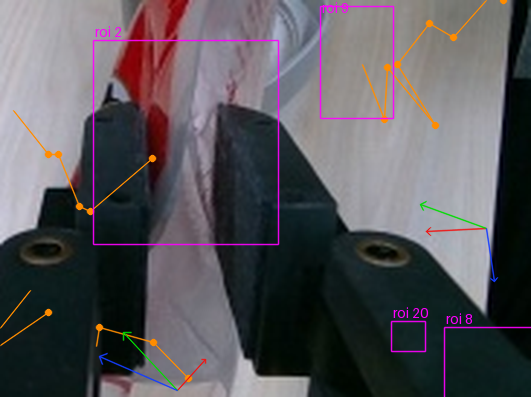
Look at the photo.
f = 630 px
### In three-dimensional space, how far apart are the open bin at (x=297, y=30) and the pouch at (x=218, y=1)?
183 mm.

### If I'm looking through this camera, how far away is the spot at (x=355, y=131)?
382 mm.

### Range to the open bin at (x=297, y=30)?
293 mm.

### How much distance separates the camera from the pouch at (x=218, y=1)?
116 mm.

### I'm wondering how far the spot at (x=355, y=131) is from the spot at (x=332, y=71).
42 mm.

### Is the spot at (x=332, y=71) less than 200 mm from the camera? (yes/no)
No.

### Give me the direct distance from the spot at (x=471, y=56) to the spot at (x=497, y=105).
35 mm.

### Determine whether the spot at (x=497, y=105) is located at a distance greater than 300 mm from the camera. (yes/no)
Yes.

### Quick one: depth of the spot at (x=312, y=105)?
386 mm.

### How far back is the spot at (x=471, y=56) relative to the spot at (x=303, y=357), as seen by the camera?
314 mm.

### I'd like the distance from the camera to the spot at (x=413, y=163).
379 mm.

